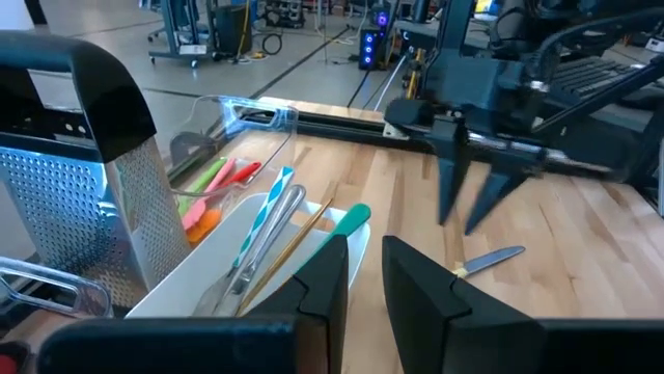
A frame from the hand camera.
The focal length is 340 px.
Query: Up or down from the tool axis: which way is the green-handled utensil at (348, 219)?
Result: down
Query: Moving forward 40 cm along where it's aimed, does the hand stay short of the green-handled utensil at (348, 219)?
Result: no
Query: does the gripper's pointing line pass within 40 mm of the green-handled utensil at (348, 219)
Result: no
